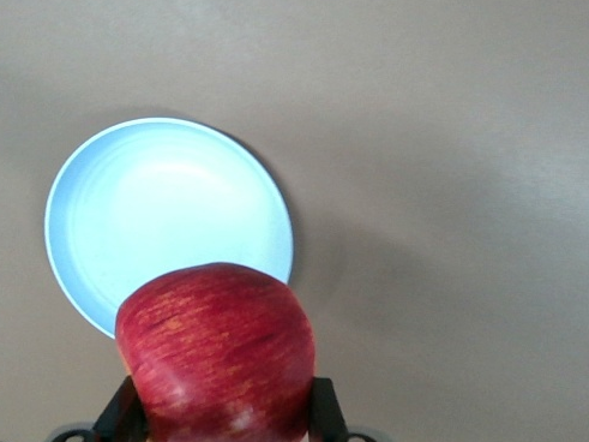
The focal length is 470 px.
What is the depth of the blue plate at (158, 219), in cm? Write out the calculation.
True span ≈ 19.3 cm
Opposite edges: (48, 252), (272, 180)
Apparent span = √((272 − 48)² + (252 − 180)²) = 235 px
Depth = focal length × true span ÷ apparent span = 470 × 19.3 ÷ 235 = 38.6 cm
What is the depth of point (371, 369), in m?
0.419
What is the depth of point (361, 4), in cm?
32.7
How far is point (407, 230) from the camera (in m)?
0.376
